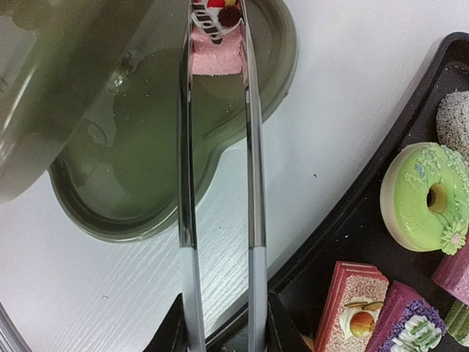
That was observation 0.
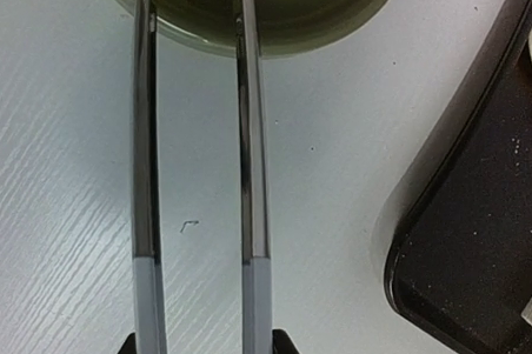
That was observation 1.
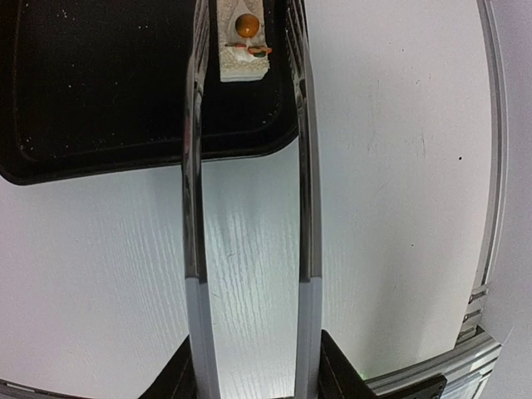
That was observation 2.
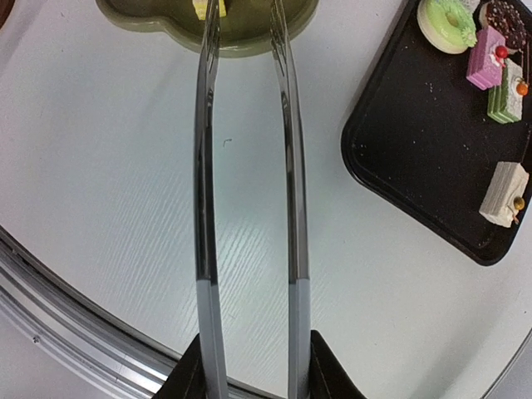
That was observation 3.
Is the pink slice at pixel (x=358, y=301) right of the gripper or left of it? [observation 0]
Confirmed: right.
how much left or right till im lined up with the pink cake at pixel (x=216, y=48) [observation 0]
My estimate is 0.5 cm to the left.
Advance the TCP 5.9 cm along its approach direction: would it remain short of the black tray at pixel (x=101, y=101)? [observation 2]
yep
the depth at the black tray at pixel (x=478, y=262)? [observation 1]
The black tray at pixel (x=478, y=262) sits about 21.8 cm away.
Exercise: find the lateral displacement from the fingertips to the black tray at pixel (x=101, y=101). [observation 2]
11.0 cm to the left, more or less.
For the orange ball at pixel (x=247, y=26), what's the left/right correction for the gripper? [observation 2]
Something like 0.5 cm to the left.
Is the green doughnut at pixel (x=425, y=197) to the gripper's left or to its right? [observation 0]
Right, judging by the image.
